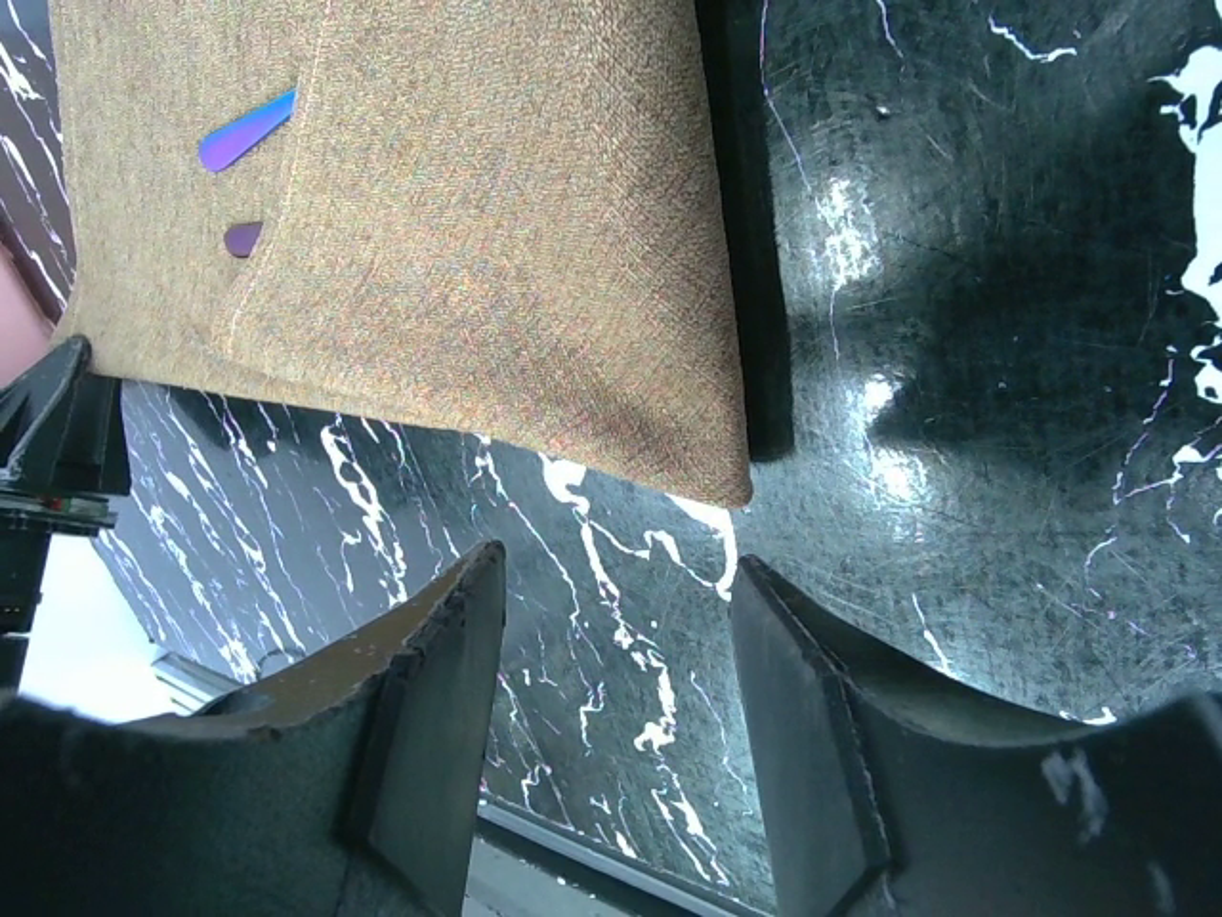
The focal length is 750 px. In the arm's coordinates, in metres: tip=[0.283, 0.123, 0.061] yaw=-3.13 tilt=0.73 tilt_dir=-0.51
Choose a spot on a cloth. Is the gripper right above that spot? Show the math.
Cloth: at (489, 256)
Where the gripper would land: (696, 495)
Gap right in the image ≈ -0.067 m
Gap up in the image ≈ 0.043 m
Image right, in the arm's axes = (cos(yaw), sin(yaw)) = (cos(-3.13), sin(-3.13)) = (-1.000, -0.012)
Image up, in the arm's axes = (-sin(yaw), cos(yaw)) = (0.012, -1.000)
Move = gap right · image right + gap up · image up = -0.067 · (-1.000, -0.012) + 0.043 · (0.012, -1.000) = (0.068, -0.042) m
New position = tip + move = (0.283, 0.123) + (0.068, -0.042) = (0.351, 0.081) m
Distance to move = √(0.068² + (-0.042)²) = 0.080 m
Lined up (within 0.02 m)? 0.080 ≥ 0.02, so no
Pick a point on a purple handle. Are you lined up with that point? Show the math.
Purple handle: at (231, 142)
Where the gripper would land: (696, 495)
Gap right in the image ≈ -0.193 m
Gap up in the image ≈ 0.061 m
Image right, in the arm's axes = (cos(yaw), sin(yaw)) = (cos(-3.13), sin(-3.13)) = (-1.000, -0.012)
Image up, in the arm's axes = (-sin(yaw), cos(yaw)) = (0.012, -1.000)
Move = gap right · image right + gap up · image up = -0.193 · (-1.000, -0.012) + 0.061 · (0.012, -1.000) = (0.194, -0.059) m
New position = tip + move = (0.283, 0.123) + (0.194, -0.059) = (0.477, 0.064) m
Distance to move = √(0.194² + (-0.059)²) = 0.203 m
Lined up (within 0.02 m)? 0.203 ≥ 0.02, so no
